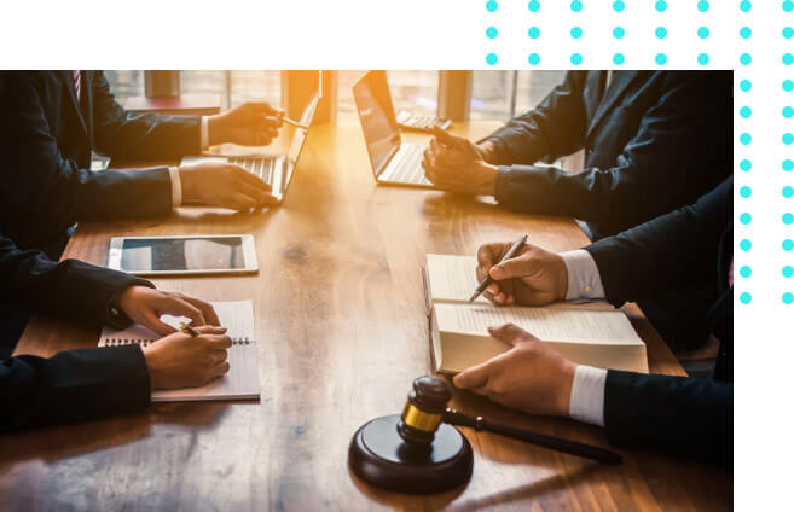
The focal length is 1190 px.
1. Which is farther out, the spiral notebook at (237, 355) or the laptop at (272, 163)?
The laptop.
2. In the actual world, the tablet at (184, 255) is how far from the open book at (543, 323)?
0.54 m.
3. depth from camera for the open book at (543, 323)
1.51 m.
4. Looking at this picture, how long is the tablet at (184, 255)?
0.21 m.
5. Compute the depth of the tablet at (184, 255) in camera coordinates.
1.72 m.
